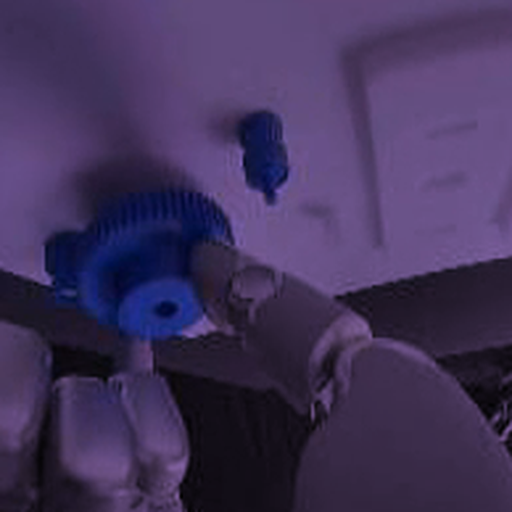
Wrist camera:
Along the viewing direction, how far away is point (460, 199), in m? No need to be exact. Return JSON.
{"estimate_m": 0.15}

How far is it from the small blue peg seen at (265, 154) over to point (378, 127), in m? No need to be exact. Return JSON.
{"estimate_m": 0.04}

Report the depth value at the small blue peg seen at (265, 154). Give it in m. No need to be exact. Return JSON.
{"estimate_m": 0.11}

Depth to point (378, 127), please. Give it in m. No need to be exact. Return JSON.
{"estimate_m": 0.11}

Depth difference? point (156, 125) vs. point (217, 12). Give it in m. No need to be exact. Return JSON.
{"estimate_m": 0.03}

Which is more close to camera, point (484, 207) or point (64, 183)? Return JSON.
{"estimate": "point (64, 183)"}

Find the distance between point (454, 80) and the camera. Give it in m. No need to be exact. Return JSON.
{"estimate_m": 0.09}

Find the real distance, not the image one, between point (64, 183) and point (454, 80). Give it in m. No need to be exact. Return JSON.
{"estimate_m": 0.12}

